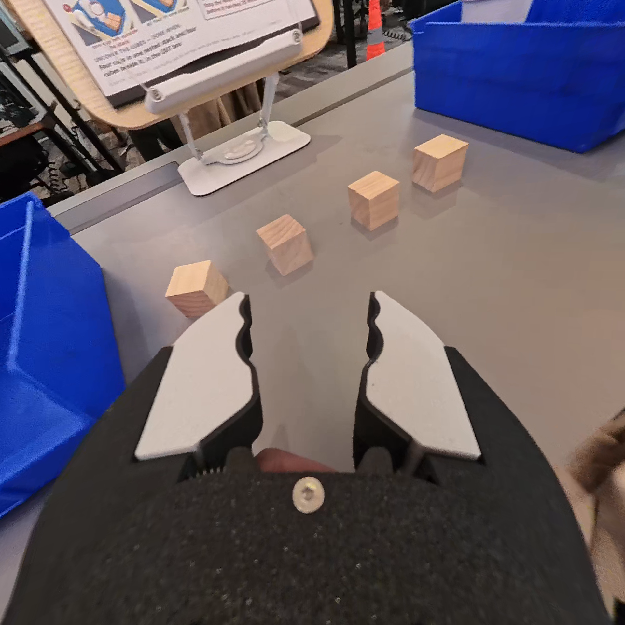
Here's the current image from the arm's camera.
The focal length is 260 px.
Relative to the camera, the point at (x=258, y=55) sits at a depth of 32 centimetres.
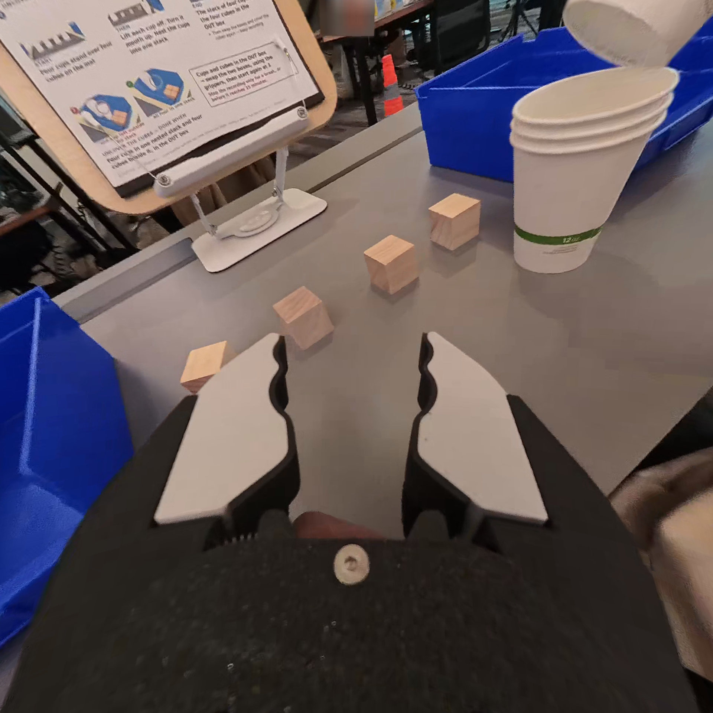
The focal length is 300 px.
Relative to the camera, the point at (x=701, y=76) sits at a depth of 34 centimetres.
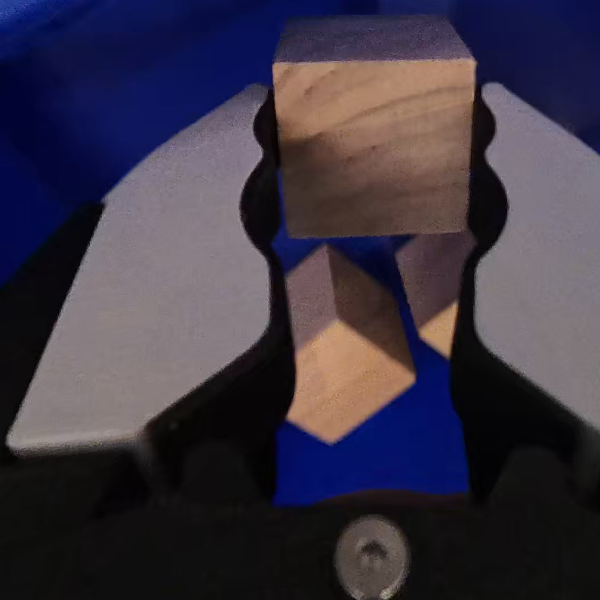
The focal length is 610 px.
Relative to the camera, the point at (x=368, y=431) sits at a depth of 26 centimetres.
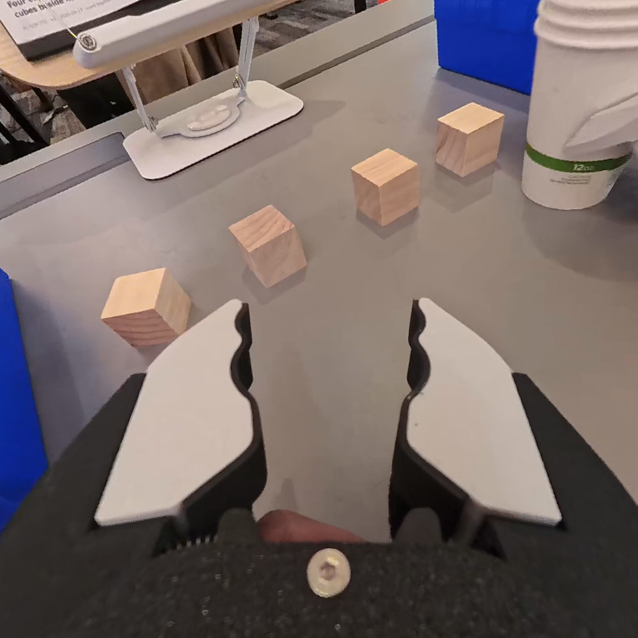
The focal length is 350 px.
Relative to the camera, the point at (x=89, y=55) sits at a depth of 31 centimetres.
